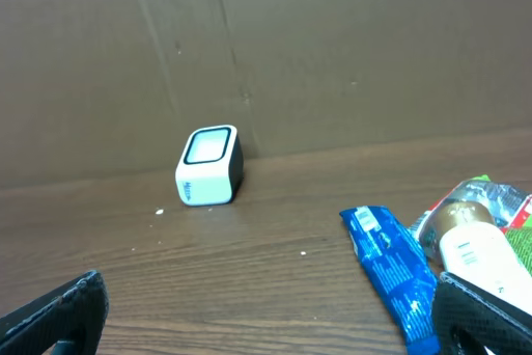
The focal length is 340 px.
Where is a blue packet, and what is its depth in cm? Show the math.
Pixel: (387, 249)
Opposite edges: (376, 289), (426, 262)
Size in pixels = sqrt((426 - 376)**2 + (289 - 262)**2) = 57 px
Actual size ~ 4.9 cm
Distance from the camera = focal length * actual size / size in pixels = 340 * 4.9 / 57 = 29.2 cm
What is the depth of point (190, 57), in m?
0.603
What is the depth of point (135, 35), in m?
0.604
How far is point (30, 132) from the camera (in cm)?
74.8
